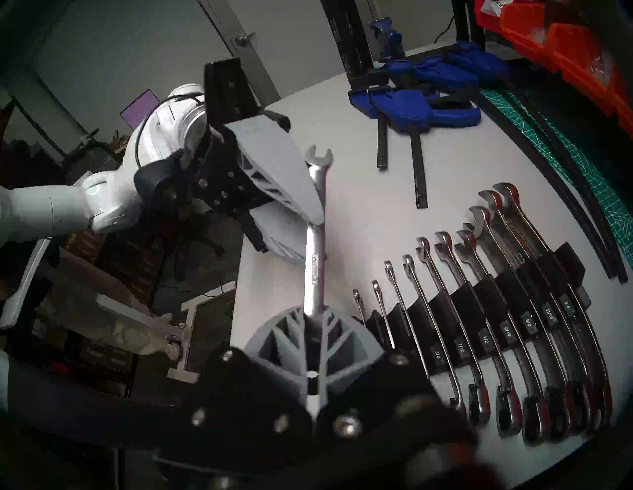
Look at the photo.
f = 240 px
<question>distance from point column 143, row 82 to point column 536, row 159? (in m) No need to be exact.</question>
<answer>2.6 meters</answer>
<question>Point column 426, row 405 or point column 99, row 88: which one is farther away from the camera?</question>
<answer>Point column 99, row 88</answer>
<question>I want to know how far point column 170, row 314 is from the camera. (in m) No need to be exact.</question>
<answer>1.6 meters</answer>
<question>What's the distance to point column 143, row 82 from the camera position? (in m) No need to be exact.</question>
<answer>1.8 meters</answer>
